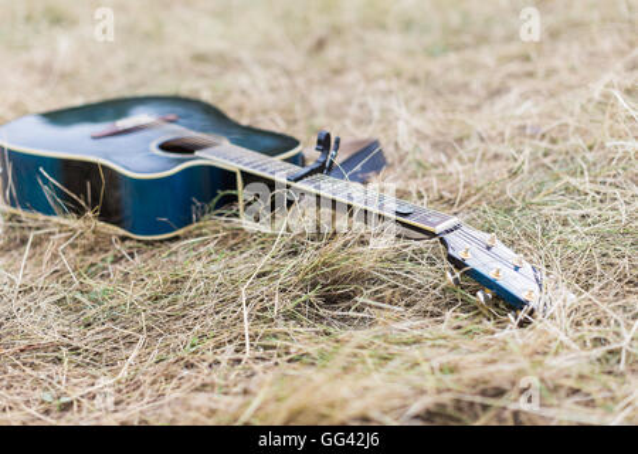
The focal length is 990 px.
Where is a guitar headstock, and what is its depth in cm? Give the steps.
Location: (494, 267)
Edge pixels: (447, 233), (539, 298)
Apparent size = √((539 − 447)² + (298 − 233)²) = 113 px
True size ≈ 14.7 cm
Distance from the camera = focal length × true size / apparent size = 990 × 14.7 / 113 = 128.8 cm
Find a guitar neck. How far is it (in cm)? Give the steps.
Location: (329, 189)
Edge pixels: (196, 152), (454, 226)
Apparent size = √((454 − 196)² + (226 − 152)²) = 268 px
True size ≈ 38.9 cm
Distance from the camera = focal length × true size / apparent size = 990 × 38.9 / 268 = 143.7 cm
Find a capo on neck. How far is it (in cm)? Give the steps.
Location: (322, 158)
Edge pixels: (298, 180), (338, 136)
Apparent size = √((338 − 298)² + (180 − 136)²) = 59 px
True size ≈ 9.1 cm
Distance from the camera = focal length × true size / apparent size = 990 × 9.1 / 59 = 152.7 cm
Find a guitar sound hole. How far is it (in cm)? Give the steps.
Location: (185, 145)
Edge pixels: (158, 148), (216, 142)
Apparent size = √((216 − 158)² + (148 − 142)²) = 58 px
True size ≈ 10.1 cm
Distance from the camera = focal length × true size / apparent size = 990 × 10.1 / 58 = 172.4 cm
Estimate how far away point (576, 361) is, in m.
1.20
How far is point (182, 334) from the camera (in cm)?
138.2
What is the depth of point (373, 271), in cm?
143.3
